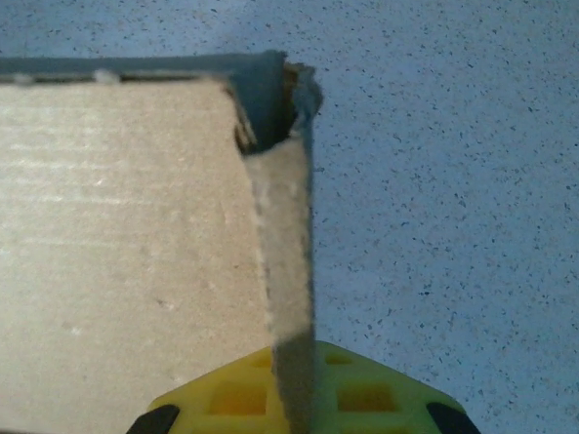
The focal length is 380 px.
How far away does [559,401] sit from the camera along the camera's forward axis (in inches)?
9.03

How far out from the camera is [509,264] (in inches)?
9.89

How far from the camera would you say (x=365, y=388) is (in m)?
0.07

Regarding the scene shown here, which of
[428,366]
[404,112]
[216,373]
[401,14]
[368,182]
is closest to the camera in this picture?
[216,373]

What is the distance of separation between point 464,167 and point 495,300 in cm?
9.3

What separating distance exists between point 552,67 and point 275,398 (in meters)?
0.36

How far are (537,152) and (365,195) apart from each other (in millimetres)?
145

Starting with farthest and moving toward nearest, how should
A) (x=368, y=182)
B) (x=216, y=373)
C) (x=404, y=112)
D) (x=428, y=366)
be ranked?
(x=404, y=112)
(x=368, y=182)
(x=428, y=366)
(x=216, y=373)

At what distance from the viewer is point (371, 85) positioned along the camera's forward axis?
275 millimetres

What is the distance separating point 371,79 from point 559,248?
0.585 ft

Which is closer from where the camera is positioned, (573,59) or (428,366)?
(428,366)

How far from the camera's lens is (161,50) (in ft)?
0.84

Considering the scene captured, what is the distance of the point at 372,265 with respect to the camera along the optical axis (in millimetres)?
236

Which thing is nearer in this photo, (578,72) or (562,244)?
(562,244)

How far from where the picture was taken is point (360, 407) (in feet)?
0.23

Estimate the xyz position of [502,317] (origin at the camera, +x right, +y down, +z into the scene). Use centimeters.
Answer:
(13.6, 6.4, 23.9)

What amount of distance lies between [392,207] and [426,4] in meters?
0.18

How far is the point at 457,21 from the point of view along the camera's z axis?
1.009 feet

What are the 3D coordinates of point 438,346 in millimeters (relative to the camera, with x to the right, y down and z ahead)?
(90, 79, 227)

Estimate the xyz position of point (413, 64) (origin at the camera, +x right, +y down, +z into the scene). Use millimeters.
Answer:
(94, -115, 287)

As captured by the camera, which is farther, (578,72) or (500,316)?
(578,72)

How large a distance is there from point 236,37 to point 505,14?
0.754 ft

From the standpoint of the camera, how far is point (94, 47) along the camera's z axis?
0.25 meters
